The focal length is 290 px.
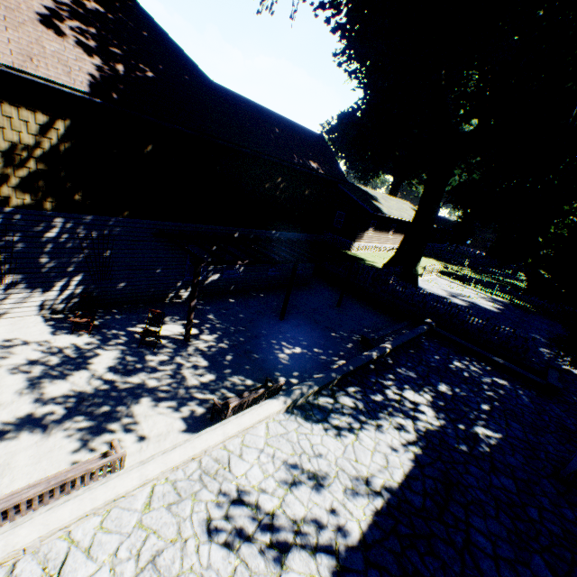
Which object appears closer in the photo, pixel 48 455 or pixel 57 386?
pixel 48 455

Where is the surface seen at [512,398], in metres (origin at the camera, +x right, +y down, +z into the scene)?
(8.00, 3.94, 10.30)

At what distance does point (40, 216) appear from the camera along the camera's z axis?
8.60 metres

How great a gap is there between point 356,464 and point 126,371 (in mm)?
6587

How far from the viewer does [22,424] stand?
6.15m

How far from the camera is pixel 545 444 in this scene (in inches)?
330

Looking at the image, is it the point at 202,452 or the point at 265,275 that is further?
the point at 265,275

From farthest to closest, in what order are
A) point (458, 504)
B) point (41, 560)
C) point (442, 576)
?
point (458, 504) → point (442, 576) → point (41, 560)

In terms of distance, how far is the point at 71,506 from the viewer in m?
3.94

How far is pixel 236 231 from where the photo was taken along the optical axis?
1375 cm

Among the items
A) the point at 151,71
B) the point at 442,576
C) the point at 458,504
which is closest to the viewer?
the point at 442,576

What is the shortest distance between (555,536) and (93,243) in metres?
14.2

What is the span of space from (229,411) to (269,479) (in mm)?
1913

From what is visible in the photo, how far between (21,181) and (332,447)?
1073cm

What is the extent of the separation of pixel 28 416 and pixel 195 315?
20.8 feet

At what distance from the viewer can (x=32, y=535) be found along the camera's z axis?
3.60 meters

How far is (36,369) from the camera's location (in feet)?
24.8

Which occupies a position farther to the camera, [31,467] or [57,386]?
[57,386]

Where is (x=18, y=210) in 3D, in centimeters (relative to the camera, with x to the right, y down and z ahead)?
(-770, -222, 823)

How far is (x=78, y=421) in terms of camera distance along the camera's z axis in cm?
653

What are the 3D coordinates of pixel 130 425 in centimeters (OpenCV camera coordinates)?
(-371, 320, 676)

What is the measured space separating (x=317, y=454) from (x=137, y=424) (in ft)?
14.0

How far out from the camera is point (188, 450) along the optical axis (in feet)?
16.8
